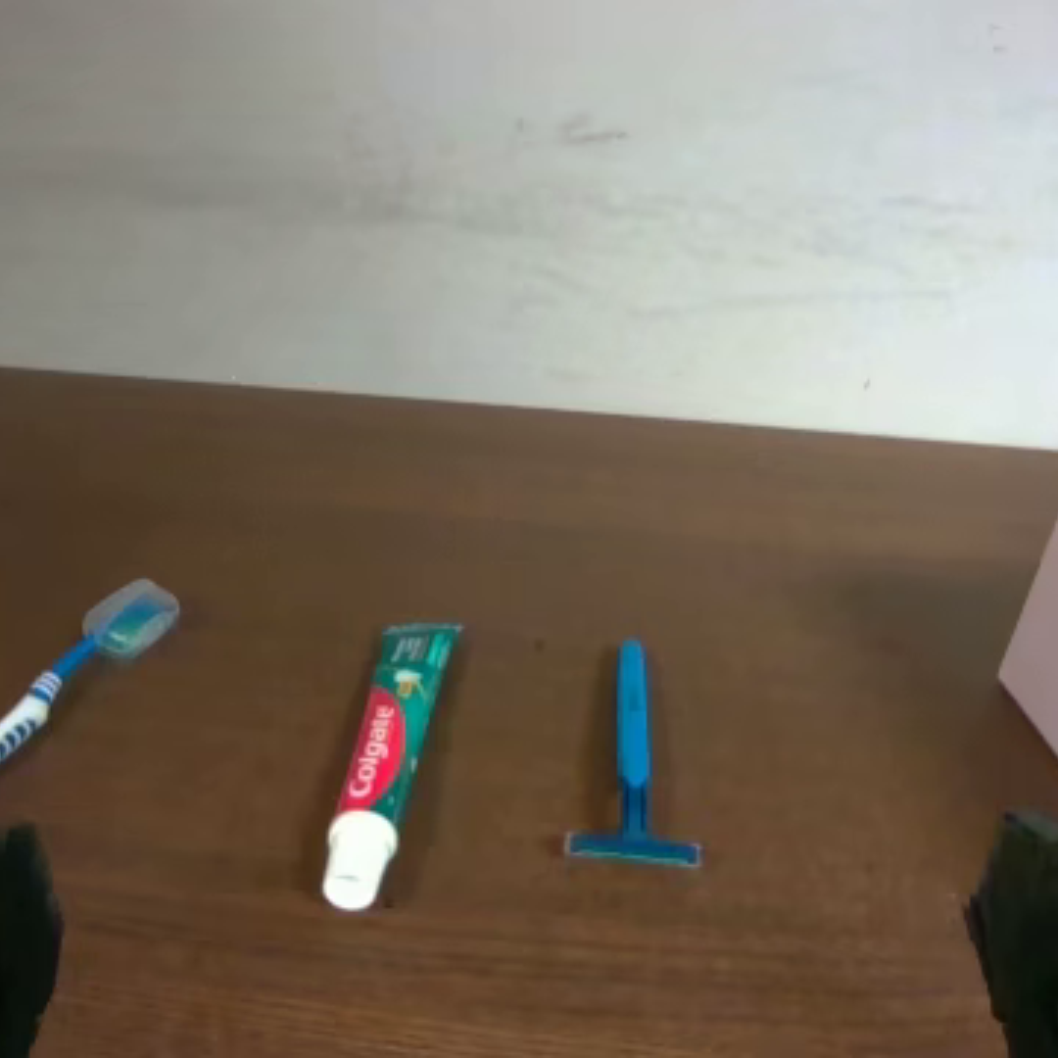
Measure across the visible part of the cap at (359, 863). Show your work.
Physical size ~ 2.8 cm
Edges: (353, 911), (366, 811)
Size in pixels = sqrt((366 - 353)**2 + (911 - 811)**2) = 101 px
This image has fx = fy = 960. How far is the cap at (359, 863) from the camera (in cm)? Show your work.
Distance from the camera = focal length * physical size / size in pixels = 960 * 2.8 / 101 = 26.6 cm
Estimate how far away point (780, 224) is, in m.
0.556
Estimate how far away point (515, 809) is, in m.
0.326
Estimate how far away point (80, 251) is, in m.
0.606
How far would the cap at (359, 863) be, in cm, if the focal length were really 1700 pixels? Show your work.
Distance from the camera = focal length * physical size / size in pixels = 1700 * 2.8 / 101 = 47.1 cm
